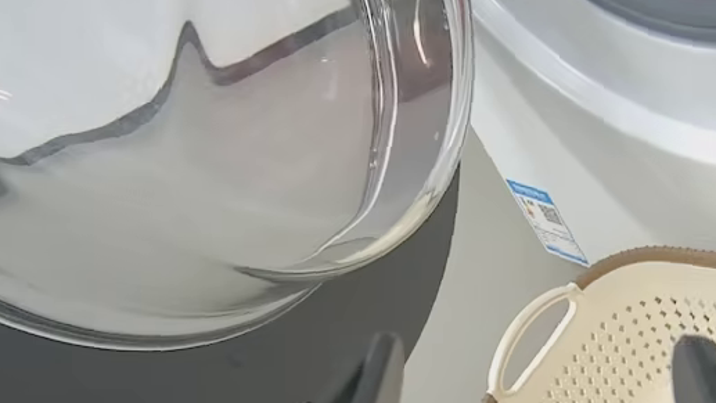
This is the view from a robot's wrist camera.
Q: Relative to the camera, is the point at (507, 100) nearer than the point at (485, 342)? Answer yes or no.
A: Yes
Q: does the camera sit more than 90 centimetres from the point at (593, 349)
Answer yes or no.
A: No
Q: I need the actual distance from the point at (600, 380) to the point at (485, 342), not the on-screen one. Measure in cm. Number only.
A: 17.3
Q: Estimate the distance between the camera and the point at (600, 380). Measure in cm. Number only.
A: 49.6
